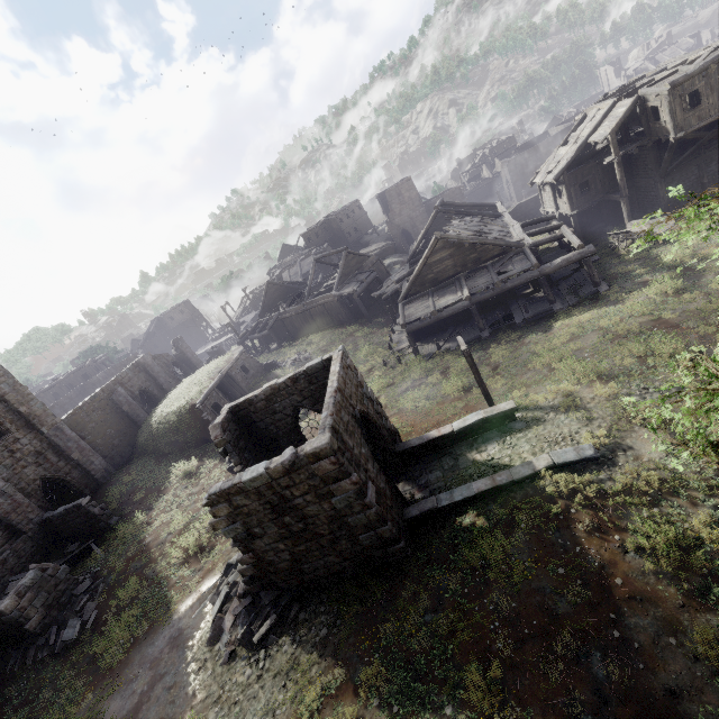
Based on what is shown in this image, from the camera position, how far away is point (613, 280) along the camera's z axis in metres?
20.9

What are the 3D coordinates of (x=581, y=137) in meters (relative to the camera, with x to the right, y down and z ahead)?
(17.35, -17.35, 28.11)

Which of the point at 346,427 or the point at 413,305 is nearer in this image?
the point at 346,427

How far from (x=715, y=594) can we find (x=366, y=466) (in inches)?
309

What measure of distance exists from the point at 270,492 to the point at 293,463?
4.35ft

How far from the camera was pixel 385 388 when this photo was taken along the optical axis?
75.7 feet

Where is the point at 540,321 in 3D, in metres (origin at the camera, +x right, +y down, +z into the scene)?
(10.88, -2.26, 21.56)

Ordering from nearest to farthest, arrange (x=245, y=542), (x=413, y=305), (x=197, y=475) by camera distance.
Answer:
(x=245, y=542), (x=197, y=475), (x=413, y=305)

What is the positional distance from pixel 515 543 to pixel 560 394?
7.07 m

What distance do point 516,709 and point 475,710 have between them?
73 centimetres

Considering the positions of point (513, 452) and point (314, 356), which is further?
point (314, 356)

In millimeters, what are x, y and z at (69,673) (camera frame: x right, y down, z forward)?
(-10457, 11307, 12945)

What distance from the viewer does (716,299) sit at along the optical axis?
595 inches

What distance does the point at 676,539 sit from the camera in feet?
26.2

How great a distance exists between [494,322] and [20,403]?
29.6m

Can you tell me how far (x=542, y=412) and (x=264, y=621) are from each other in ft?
38.9

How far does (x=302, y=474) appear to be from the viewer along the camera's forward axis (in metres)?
9.52

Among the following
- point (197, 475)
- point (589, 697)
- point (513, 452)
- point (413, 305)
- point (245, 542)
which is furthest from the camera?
point (413, 305)

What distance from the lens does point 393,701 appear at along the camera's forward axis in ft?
23.8

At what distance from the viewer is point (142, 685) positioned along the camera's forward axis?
11461mm

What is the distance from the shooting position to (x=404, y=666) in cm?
802

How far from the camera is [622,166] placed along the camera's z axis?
25.3 m

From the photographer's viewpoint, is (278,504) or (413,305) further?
(413,305)
